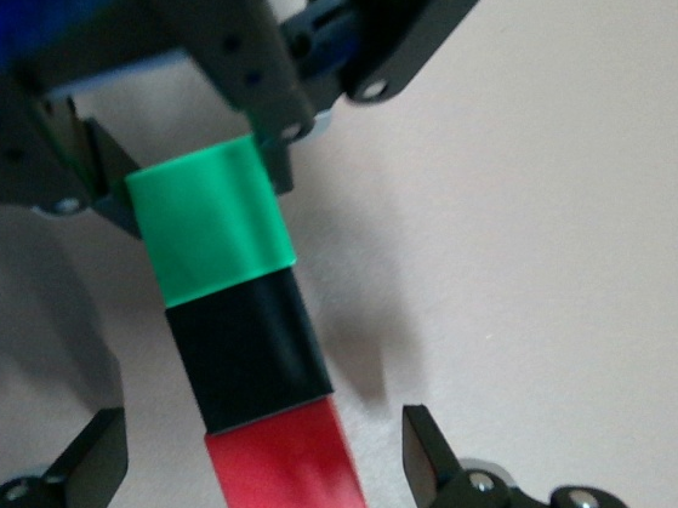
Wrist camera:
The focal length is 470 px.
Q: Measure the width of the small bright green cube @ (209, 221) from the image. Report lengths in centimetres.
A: 3.8 centimetres.
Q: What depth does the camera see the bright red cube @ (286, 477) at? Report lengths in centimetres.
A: 13.2 centimetres.
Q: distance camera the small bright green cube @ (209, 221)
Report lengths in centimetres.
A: 13.0 centimetres.
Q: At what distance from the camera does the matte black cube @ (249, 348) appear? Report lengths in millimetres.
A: 130 millimetres.
